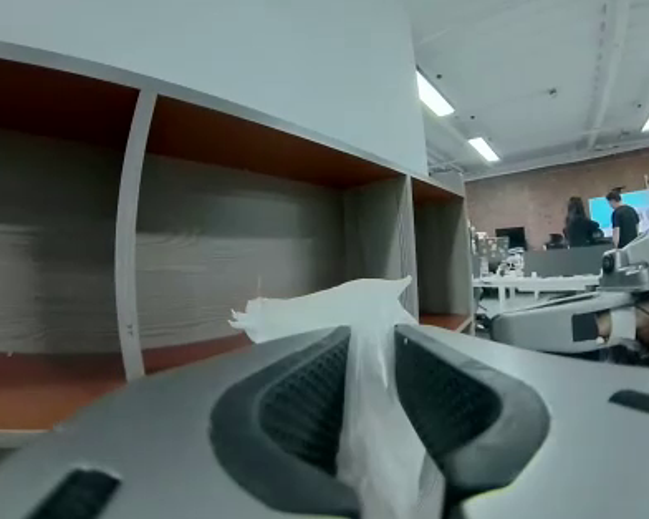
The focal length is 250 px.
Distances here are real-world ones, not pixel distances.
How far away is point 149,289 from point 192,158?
0.144 meters

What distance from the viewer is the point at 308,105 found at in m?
0.357

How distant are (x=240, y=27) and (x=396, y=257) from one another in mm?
407

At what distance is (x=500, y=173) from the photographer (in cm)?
401.5

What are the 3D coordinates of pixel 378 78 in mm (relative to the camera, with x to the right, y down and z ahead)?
(117, -431, 489)

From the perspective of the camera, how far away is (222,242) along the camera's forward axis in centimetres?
29.4

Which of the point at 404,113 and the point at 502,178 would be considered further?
the point at 502,178

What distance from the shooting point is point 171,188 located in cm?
25.0

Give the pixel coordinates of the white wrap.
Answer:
(373, 421)

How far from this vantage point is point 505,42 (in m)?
1.283

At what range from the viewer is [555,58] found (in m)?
1.277

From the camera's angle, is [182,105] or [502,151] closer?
[182,105]

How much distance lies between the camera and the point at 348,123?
0.422m

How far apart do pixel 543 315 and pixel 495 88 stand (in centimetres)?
323.9

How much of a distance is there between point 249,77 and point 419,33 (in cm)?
210.8

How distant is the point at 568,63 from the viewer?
1267mm

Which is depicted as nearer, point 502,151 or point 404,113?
point 404,113

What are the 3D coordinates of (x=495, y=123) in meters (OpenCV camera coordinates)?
(2.548, -1.985, 2.809)
